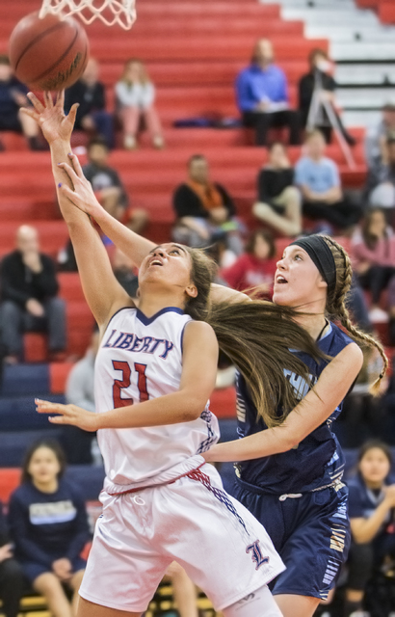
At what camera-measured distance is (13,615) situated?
1016cm

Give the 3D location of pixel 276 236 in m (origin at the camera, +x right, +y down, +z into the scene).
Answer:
(0.72, -0.66, 17.11)

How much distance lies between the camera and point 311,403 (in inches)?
248

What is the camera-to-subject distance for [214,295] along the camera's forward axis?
7.18m

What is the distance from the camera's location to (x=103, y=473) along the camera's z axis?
1181 cm

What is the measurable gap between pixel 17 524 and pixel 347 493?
410cm

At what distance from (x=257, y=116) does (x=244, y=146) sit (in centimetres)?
66

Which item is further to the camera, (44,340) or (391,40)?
(391,40)

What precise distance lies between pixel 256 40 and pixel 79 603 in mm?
15708

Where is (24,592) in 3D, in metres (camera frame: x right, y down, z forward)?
(-0.95, 1.57, 10.33)

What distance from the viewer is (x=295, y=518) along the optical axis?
21.4 feet

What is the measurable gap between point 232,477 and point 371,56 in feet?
39.3

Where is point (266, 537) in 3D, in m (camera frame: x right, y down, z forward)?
(0.22, 0.73, 6.00)

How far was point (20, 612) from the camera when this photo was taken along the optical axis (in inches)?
414

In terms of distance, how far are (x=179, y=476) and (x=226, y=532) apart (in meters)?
0.23

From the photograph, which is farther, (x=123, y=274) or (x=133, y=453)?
(x=123, y=274)

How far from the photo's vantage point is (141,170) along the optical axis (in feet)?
61.4

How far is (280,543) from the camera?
6528 millimetres

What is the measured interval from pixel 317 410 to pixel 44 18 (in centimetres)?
239

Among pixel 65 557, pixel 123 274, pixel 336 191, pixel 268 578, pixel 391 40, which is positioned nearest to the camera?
pixel 268 578

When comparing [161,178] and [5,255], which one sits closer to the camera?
[5,255]

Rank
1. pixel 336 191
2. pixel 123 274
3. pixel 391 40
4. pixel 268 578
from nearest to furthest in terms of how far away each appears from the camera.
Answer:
pixel 268 578, pixel 123 274, pixel 336 191, pixel 391 40

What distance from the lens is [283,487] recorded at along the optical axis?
6521 mm
